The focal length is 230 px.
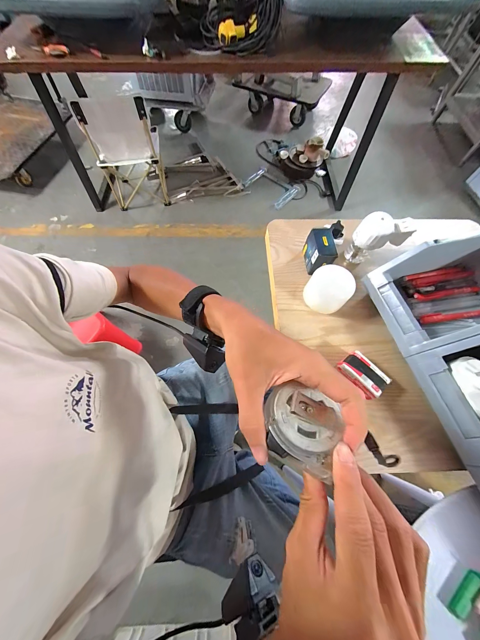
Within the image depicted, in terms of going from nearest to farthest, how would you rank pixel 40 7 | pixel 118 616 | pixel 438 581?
pixel 118 616 < pixel 438 581 < pixel 40 7

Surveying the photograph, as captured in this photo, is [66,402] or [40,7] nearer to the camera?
[66,402]

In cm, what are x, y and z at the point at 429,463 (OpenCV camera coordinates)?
(27.9, 21.3, 35.8)

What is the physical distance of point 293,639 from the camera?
0.506ft

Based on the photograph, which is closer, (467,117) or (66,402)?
(66,402)

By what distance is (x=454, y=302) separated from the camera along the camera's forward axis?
0.469m

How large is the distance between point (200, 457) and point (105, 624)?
0.880 feet

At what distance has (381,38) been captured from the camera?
3.361ft

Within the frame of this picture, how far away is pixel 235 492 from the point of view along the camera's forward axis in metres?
0.499

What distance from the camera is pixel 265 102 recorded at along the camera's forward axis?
77.20 inches

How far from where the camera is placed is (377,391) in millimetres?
366

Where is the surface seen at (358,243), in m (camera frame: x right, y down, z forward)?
(0.225, -0.145, 0.463)

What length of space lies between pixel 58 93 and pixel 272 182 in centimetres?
160.7

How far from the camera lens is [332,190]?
64.61 inches

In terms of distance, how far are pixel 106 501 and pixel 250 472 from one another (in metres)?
0.386

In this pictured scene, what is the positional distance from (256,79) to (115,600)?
8.879 ft

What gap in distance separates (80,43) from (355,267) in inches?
53.06

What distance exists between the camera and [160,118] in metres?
1.894

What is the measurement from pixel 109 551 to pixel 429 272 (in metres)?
0.668

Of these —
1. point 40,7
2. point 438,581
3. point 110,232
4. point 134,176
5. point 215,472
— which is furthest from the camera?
point 134,176

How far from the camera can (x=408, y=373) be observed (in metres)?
0.412

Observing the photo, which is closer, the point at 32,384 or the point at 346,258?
the point at 32,384

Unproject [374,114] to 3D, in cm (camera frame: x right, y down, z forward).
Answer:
(63.9, -98.5, 116.5)
